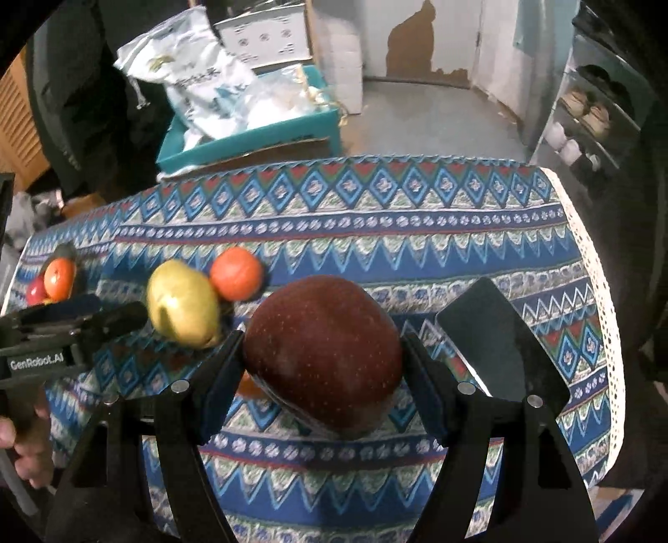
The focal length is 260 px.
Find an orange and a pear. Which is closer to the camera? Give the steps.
Orange: at (237, 274), depth: about 19.9 cm
Pear: at (182, 300), depth: about 16.9 cm
Depths: 16.9 < 19.9
Closer to the camera: pear
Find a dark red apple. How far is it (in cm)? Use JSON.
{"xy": [323, 349], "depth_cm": 8.1}
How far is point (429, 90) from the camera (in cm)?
112.8
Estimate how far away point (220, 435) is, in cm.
16.9
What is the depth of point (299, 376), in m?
0.08
